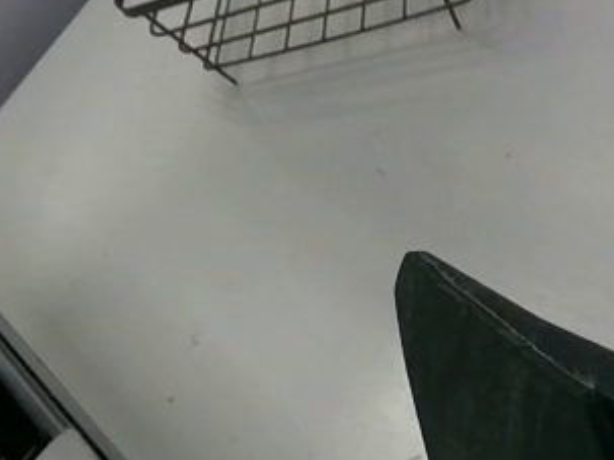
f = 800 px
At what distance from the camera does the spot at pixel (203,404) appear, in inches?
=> 19.2
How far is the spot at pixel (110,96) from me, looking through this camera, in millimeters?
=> 685
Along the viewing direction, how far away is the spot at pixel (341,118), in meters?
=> 0.547
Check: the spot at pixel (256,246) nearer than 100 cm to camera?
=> Yes
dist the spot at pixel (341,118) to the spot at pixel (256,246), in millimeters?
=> 105
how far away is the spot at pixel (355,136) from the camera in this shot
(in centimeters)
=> 53.3
